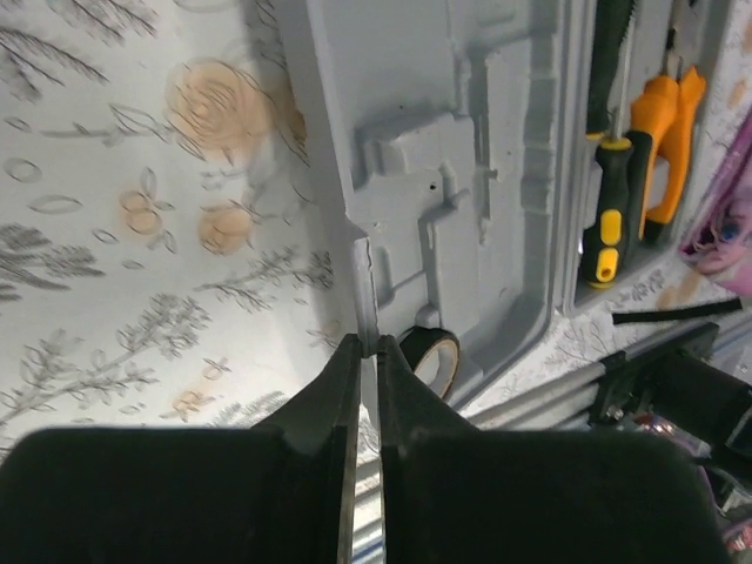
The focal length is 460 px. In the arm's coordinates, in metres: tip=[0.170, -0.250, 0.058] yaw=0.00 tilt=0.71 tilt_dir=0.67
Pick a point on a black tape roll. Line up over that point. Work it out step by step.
Black tape roll: pixel (424, 341)
Spot straight below the gripper: (302, 290)
Error right in the image ≈ 0.045 m
Error up in the image ≈ -0.027 m
Image right, in the arm's axes = (cos(yaw), sin(yaw)) = (cos(0.00), sin(0.00)) = (1.000, 0.000)
Image up, in the arm's axes = (-sin(yaw), cos(yaw)) = (0.000, 1.000)
Move = error right * image right + error up * image up = 0.045 * (1.000, 0.000) + (-0.027) * (0.000, 1.000) = (0.045, -0.027) m
Target = tip + move = (0.170, -0.250) + (0.045, -0.027) = (0.215, -0.277) m
Length of the move = sqrt(0.045^2 + (-0.027)^2) = 0.052 m
Lined up before moving (within 0.02 m)? 0.052 >= 0.02, so no
